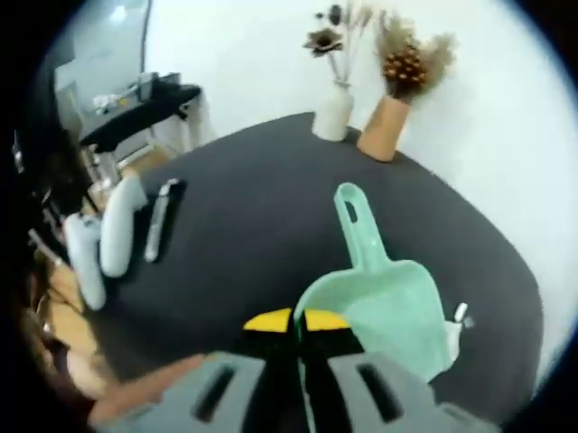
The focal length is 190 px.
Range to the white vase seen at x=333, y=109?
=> Roughly 34 cm.
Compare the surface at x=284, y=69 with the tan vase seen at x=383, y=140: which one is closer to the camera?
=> The tan vase seen at x=383, y=140.
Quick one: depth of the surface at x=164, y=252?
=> Roughly 16 cm.
